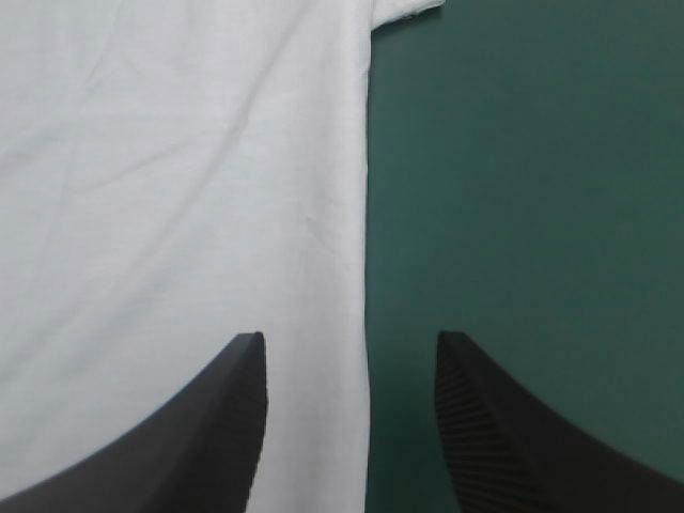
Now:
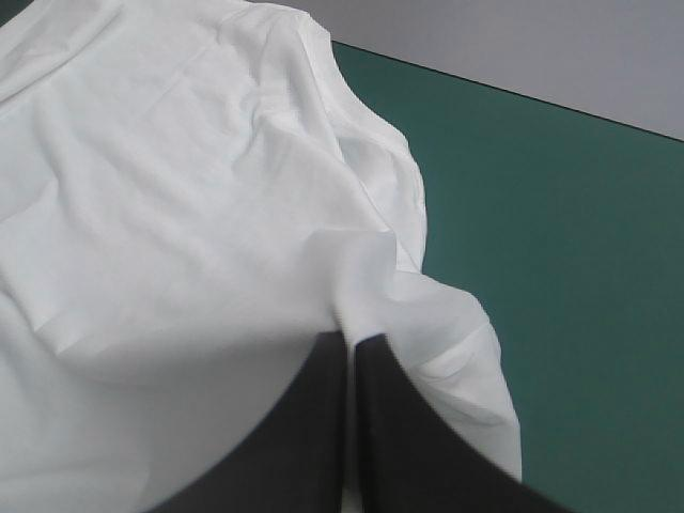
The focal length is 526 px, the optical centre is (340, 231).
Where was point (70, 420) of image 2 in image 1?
out of view
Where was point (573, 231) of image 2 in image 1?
out of view
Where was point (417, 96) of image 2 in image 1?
out of view
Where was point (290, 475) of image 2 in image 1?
on the gripper
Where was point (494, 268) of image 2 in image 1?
out of view
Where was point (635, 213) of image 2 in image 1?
out of view
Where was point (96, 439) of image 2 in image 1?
out of view
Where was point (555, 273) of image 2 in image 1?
out of view
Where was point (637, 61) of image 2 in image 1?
out of view
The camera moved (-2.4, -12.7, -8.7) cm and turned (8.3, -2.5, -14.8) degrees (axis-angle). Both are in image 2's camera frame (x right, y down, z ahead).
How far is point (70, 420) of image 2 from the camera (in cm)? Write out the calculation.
Match in image 1: out of view, so can't triangulate
Estimated depth ≈ 31.3 cm
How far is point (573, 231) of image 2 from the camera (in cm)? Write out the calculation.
Match in image 1: out of view, so can't triangulate
Estimated depth ≈ 39.1 cm
